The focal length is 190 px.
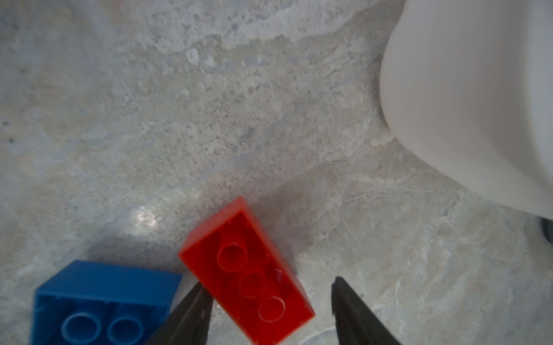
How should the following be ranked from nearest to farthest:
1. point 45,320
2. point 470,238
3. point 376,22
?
point 45,320
point 376,22
point 470,238

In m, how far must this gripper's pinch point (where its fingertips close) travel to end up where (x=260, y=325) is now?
0.018

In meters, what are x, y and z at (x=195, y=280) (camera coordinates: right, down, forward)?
(-0.042, 0.053, 0.106)

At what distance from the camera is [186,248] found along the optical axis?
0.262 feet

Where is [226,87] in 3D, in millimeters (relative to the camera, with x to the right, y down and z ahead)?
(-22, -40, 93)

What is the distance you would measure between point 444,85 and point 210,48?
0.306 ft

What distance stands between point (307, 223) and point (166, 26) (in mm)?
113

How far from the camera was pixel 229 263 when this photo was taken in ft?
0.282

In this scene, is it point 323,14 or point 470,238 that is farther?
point 470,238

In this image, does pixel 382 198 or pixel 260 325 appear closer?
pixel 260 325

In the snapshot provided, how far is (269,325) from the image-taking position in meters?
0.096

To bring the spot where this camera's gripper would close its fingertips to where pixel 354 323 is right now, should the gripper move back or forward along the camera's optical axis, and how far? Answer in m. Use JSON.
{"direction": "back", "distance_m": 0.024}

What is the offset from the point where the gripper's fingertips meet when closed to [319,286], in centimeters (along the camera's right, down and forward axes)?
(3.0, 1.3, 2.7)

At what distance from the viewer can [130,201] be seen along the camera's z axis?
0.307ft

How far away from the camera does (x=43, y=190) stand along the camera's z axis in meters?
0.086

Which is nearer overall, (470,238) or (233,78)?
(233,78)

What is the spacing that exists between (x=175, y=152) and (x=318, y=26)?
0.091 meters

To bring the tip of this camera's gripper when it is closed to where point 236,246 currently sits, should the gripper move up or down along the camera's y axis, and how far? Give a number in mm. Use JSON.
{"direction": "up", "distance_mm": 21}

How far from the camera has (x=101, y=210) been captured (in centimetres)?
9.2

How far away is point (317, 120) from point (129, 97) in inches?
3.51

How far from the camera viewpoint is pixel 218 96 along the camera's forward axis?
3.65 inches

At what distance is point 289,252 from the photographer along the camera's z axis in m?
0.113

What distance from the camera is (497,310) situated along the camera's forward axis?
6.12 inches

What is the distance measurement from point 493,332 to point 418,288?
9.5cm

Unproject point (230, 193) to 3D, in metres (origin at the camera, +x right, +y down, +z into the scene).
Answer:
(-0.022, 0.008, 0.102)

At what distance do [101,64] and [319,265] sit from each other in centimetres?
14.4

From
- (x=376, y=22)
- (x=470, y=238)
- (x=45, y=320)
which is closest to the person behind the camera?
(x=45, y=320)
